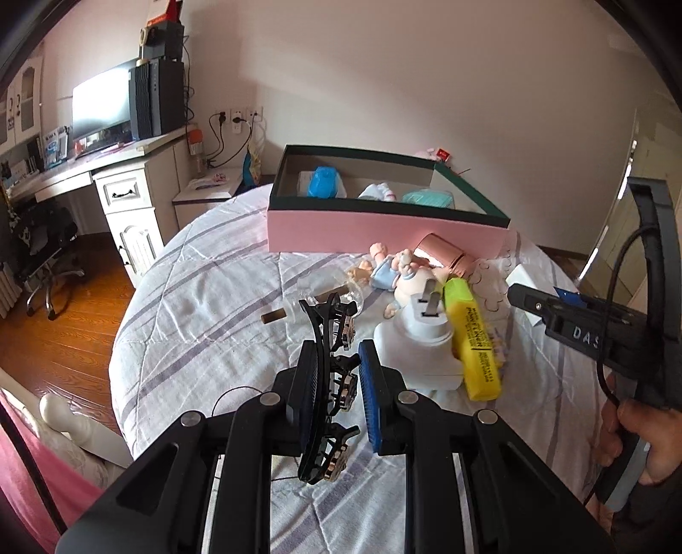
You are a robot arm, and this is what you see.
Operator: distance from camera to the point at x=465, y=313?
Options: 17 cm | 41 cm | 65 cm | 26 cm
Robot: 17 cm
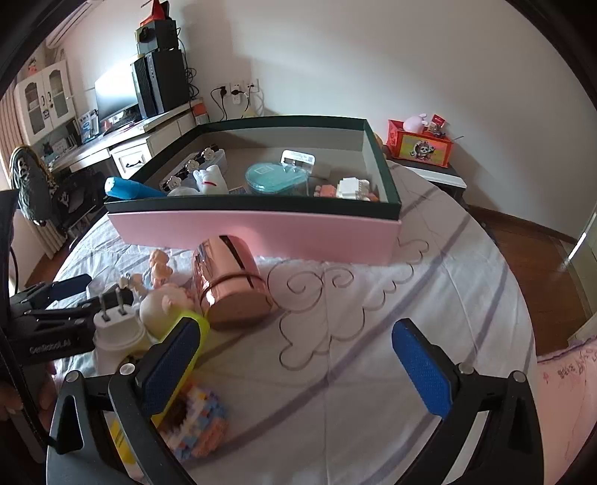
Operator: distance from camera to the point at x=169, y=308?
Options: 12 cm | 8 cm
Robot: 12 cm
